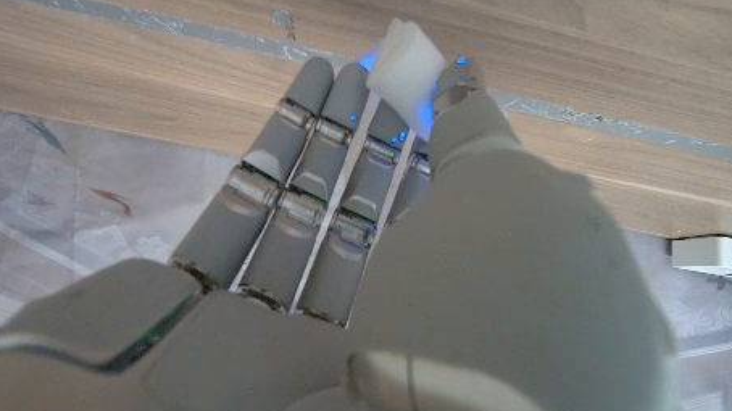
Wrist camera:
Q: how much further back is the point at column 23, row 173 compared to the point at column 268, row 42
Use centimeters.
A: 16.7
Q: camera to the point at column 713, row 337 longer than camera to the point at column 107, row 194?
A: Yep.
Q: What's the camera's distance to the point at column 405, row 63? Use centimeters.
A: 12.7
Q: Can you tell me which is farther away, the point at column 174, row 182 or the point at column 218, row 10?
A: point at column 174, row 182
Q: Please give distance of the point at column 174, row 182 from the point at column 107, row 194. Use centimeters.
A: 8.4
